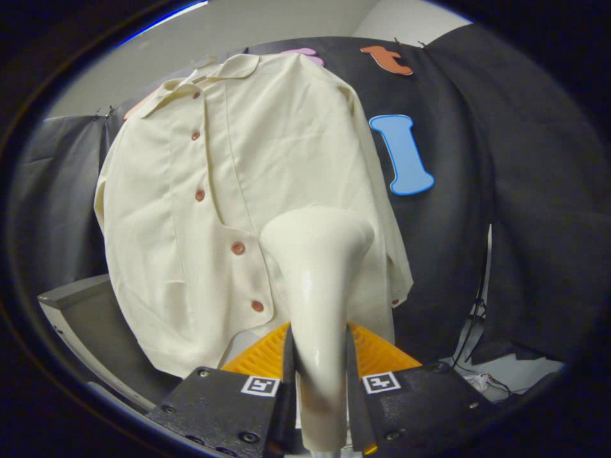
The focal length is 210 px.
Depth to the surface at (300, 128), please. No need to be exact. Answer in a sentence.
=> The depth is 22 centimeters.
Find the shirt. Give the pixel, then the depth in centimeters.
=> (228, 190), 21 centimeters
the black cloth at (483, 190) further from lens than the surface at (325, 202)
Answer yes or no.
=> yes
